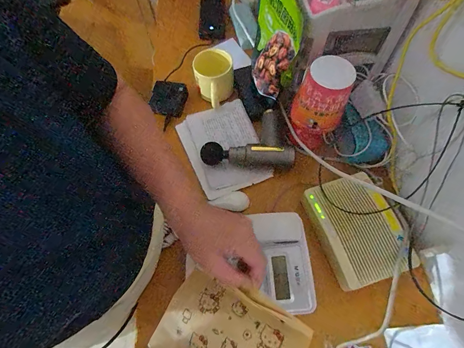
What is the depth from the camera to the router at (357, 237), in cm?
47.1
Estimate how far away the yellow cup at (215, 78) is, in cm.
63.1
